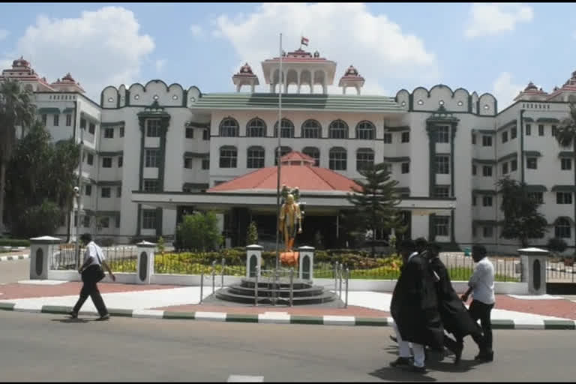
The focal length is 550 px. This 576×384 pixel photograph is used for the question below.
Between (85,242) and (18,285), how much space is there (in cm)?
714

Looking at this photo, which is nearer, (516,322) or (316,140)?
(516,322)

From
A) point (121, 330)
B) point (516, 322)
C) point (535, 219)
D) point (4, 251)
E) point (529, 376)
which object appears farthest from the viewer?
point (535, 219)

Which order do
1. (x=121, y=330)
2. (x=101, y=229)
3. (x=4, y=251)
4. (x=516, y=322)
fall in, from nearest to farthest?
(x=121, y=330) → (x=516, y=322) → (x=4, y=251) → (x=101, y=229)

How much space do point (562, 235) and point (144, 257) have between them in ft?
128

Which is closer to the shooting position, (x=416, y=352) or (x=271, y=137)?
(x=416, y=352)

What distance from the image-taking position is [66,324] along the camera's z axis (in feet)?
32.2

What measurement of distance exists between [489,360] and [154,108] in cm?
4646

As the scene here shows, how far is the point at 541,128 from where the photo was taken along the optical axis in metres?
46.0

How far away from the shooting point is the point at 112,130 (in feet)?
168

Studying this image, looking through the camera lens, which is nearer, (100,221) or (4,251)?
(4,251)

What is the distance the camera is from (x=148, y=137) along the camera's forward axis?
49750 millimetres

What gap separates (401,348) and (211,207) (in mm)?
26697

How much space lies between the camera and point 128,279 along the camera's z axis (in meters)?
17.3

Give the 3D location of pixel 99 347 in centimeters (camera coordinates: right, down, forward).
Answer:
(-262, 216, 766)

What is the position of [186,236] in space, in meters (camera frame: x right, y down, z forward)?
(-4.84, 2.12, 26.20)

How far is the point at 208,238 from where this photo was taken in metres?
26.1

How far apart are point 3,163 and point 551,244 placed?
41.8 meters

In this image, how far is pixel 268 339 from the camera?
29.2ft

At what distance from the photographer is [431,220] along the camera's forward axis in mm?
47438

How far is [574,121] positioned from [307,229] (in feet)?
65.7

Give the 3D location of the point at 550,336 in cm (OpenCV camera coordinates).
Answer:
(486, 268, 1020)

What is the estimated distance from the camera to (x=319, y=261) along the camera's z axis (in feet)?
76.3
